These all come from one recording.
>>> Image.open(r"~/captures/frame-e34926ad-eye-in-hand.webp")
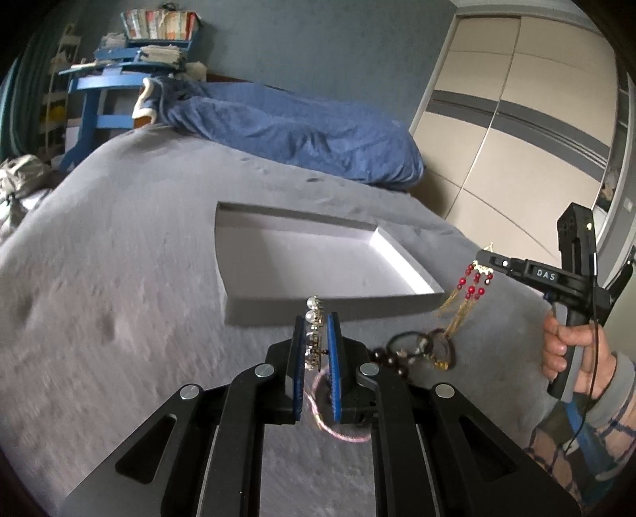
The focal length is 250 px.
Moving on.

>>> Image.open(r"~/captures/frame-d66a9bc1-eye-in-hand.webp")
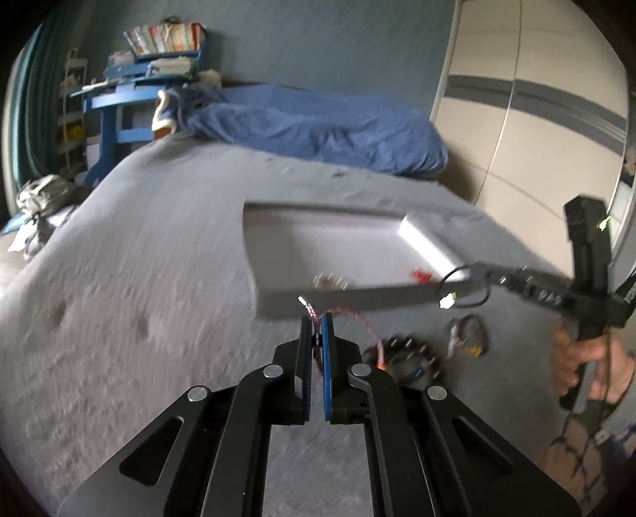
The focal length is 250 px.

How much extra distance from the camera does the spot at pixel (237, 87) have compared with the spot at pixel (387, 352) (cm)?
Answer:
around 84.6 cm
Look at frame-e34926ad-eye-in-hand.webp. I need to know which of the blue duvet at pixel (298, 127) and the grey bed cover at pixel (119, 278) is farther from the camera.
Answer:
the blue duvet
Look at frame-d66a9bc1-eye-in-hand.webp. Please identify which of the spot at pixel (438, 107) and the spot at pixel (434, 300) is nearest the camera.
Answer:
the spot at pixel (434, 300)
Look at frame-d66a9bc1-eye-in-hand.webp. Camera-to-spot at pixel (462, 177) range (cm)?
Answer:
around 153.2 cm
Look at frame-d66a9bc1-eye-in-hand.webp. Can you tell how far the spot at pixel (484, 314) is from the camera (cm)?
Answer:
around 28.8 cm
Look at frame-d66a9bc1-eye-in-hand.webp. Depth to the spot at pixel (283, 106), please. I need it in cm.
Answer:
around 103.0 cm
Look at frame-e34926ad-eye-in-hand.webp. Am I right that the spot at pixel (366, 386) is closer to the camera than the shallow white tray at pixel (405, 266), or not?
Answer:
yes
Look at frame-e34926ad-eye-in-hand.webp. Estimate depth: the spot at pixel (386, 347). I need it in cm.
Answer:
around 24.2 cm
